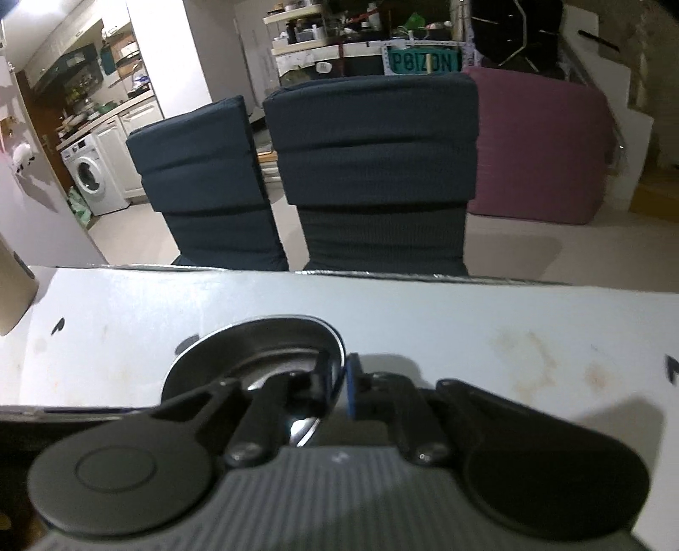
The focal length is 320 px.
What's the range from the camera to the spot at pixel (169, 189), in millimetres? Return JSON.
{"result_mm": 657}

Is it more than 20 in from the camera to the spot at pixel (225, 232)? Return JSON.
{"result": true}

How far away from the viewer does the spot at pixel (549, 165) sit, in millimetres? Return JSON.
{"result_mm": 1183}

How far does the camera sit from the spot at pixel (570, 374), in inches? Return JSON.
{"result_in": 7.1}

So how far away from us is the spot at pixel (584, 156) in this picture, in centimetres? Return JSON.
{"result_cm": 111.6}

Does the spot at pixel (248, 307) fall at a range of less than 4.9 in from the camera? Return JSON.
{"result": false}

